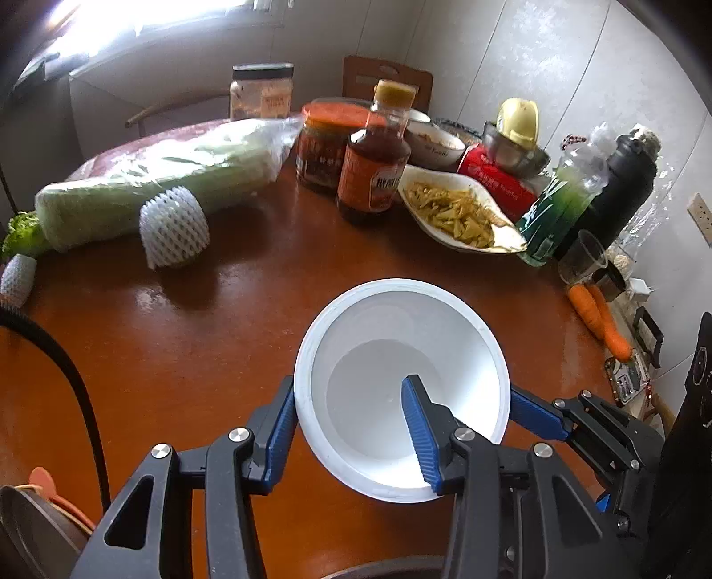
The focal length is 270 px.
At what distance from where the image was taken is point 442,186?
0.336 metres

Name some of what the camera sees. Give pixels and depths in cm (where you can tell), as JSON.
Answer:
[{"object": "black flask", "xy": [623, 183]}, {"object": "brown table", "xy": [200, 339], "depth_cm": 17.9}, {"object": "foam-netted fruit", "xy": [174, 227], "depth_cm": 16.8}, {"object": "sauce bottle", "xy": [378, 156], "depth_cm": 21.8}, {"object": "green bottle", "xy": [565, 201], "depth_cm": 23.4}, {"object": "black cable", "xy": [58, 356]}]

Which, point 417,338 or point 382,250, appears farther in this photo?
point 382,250

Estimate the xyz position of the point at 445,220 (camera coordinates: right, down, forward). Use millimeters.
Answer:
(108, -107, 296)

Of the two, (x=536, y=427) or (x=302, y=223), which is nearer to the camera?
(x=536, y=427)

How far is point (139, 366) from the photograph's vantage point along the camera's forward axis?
0.154 m

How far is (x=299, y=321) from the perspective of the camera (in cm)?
20.5

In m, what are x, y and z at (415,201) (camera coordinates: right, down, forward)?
(0.073, -0.130, 0.300)

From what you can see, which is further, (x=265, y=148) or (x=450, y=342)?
(x=265, y=148)

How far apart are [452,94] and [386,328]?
1.168 m

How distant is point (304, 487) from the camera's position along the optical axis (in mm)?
142

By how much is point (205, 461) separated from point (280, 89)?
42.9 cm

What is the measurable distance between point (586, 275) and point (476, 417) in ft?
1.107

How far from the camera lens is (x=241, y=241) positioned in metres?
0.238

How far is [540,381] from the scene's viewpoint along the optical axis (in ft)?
0.721

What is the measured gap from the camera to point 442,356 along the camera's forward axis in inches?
6.12

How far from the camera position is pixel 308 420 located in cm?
10.2

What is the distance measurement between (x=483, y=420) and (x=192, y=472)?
0.131 meters
